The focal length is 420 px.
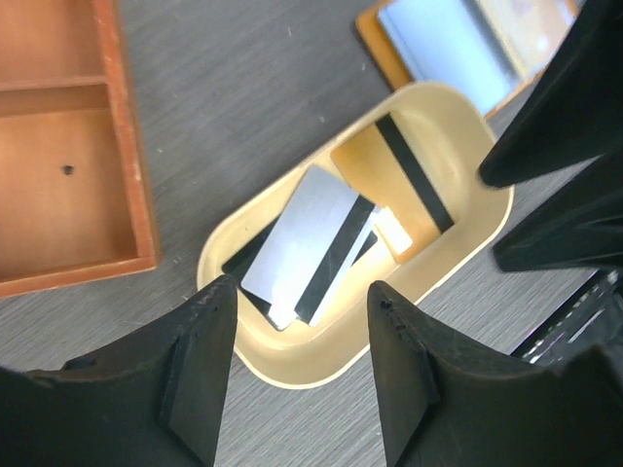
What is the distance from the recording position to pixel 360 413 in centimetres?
27.4

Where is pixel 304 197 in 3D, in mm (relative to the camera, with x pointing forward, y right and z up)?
(254, -5, 22)

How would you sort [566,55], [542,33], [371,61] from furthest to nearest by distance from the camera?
[542,33] → [371,61] → [566,55]

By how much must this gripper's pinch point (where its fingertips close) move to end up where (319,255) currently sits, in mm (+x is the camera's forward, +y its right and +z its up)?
(108, 9, 5)

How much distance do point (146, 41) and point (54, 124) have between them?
0.07m

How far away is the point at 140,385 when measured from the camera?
0.212 feet

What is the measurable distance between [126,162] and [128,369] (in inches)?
5.52

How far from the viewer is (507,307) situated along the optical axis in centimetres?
30.4

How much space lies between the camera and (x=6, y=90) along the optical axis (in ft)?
0.58

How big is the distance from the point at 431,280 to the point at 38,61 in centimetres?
25.3

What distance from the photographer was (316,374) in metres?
0.23

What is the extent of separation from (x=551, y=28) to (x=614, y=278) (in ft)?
0.64

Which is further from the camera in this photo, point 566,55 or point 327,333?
point 327,333

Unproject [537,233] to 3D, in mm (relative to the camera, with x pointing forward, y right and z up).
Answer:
(141, 76, 0)

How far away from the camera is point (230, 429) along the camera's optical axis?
0.822 ft

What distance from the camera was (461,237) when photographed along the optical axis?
0.891 ft

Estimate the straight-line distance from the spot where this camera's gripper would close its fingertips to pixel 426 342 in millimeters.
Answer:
68

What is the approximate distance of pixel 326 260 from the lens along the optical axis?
10.16 inches

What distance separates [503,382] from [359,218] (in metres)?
0.22

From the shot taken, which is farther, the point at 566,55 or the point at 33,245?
the point at 33,245

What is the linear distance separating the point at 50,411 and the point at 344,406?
247 mm

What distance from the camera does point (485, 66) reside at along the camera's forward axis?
11.16 inches

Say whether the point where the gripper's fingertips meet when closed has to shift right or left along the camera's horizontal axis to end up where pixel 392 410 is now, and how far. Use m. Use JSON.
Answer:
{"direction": "right", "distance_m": 0.025}

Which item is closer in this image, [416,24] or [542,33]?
[416,24]

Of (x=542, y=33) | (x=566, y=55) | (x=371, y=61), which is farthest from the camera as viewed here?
(x=542, y=33)

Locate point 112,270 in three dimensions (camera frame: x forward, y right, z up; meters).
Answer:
(0.186, -0.089, -0.017)

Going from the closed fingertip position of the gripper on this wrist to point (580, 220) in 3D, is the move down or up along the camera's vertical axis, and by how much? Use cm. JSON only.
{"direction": "up", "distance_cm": 2.3}
